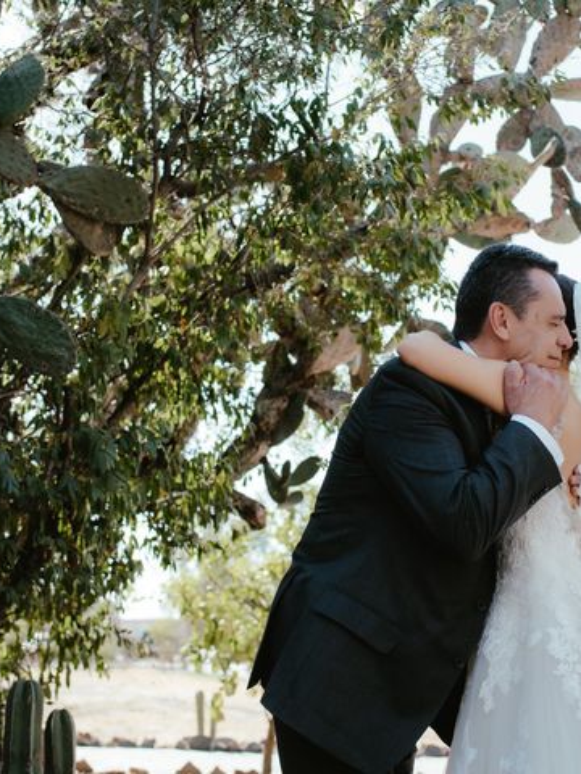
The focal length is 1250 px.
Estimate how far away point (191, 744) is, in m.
12.61
